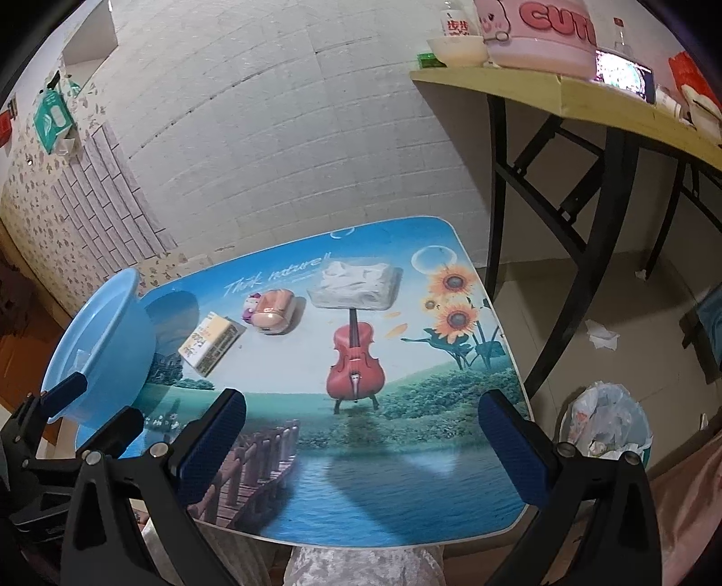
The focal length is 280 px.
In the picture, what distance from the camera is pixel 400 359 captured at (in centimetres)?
21.2

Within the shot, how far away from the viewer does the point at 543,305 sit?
2.736 feet

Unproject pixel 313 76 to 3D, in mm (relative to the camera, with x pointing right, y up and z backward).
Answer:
(-114, 551, -472)

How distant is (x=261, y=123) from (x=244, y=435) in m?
0.71

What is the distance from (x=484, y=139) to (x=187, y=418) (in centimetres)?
82.2

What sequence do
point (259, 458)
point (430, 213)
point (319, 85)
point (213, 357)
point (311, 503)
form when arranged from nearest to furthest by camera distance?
point (311, 503) → point (259, 458) → point (213, 357) → point (319, 85) → point (430, 213)

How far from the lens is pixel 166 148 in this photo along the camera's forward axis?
567 millimetres

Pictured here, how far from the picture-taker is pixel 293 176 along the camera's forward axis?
685mm

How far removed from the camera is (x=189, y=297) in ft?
1.19

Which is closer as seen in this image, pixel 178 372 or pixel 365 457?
pixel 365 457

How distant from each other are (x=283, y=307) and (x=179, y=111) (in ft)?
2.42

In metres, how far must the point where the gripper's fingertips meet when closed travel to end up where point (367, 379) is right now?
0.08

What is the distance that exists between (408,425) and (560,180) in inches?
32.89

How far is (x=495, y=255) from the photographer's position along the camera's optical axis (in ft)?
2.42

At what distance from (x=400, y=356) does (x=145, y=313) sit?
0.32 meters

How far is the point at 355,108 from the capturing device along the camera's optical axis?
0.54 meters

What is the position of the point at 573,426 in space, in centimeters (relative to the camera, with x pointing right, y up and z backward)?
(40.9, -22.5, -38.1)

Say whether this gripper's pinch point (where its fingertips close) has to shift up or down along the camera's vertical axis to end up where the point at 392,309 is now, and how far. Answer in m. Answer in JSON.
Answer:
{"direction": "up", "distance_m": 0.037}

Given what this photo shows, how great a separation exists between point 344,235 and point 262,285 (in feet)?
0.41

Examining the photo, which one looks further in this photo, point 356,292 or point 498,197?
point 498,197

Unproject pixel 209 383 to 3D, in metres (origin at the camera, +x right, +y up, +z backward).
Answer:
(-0.152, -0.074, -0.238)

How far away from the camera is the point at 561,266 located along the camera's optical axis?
85.7cm

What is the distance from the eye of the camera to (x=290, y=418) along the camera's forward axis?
0.20 m

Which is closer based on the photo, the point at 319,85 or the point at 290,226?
the point at 319,85

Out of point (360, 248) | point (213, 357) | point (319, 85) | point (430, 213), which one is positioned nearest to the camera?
point (213, 357)

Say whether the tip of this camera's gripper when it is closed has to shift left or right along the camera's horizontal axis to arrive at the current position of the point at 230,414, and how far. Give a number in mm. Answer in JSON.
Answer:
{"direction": "left", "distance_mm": 51}

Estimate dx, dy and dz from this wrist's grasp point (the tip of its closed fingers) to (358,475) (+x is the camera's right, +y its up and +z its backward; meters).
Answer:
(-0.003, -0.071, -0.027)
